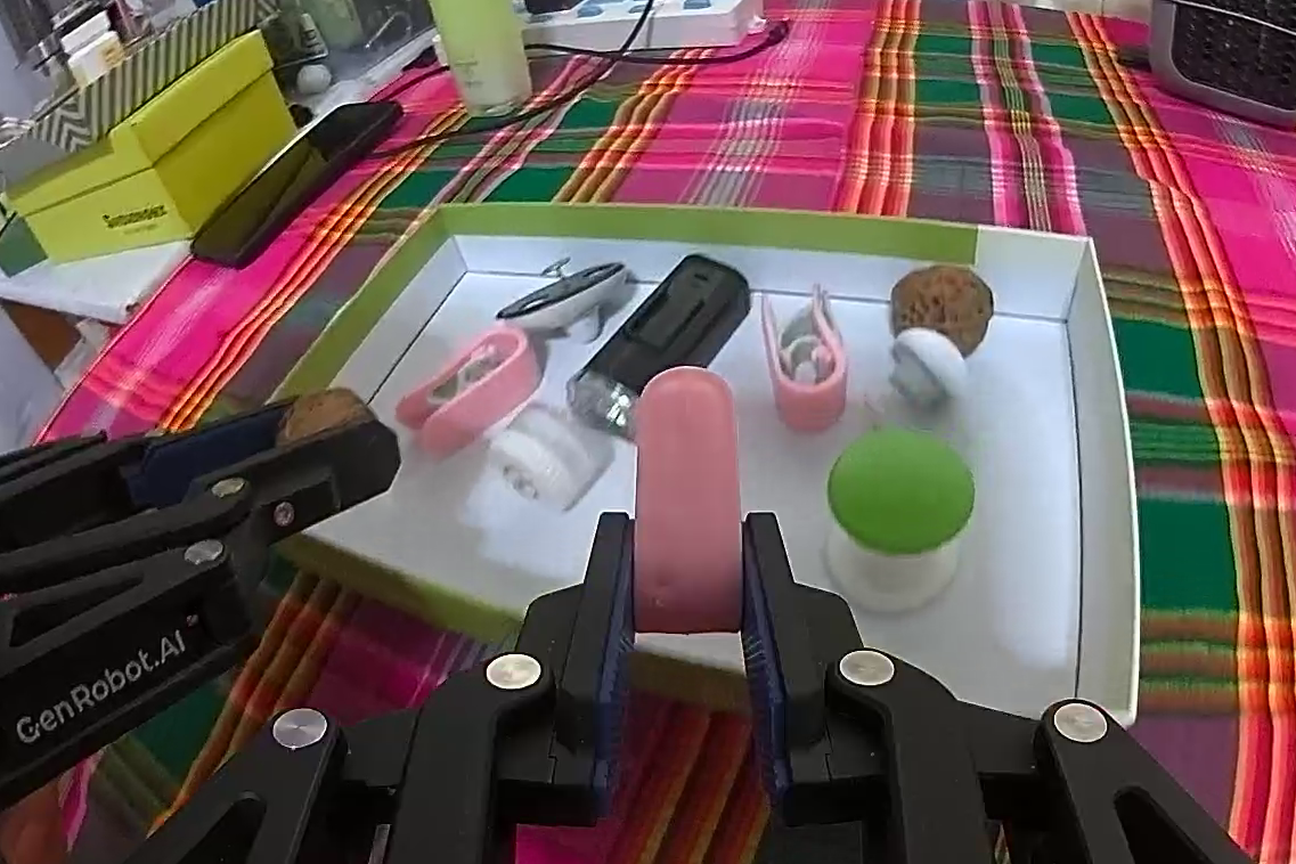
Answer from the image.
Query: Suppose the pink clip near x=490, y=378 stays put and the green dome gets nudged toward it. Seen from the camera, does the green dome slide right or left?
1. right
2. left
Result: 2.
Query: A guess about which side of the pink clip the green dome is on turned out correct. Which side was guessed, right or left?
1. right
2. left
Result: 1.
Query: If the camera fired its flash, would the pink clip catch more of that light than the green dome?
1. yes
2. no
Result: 2.
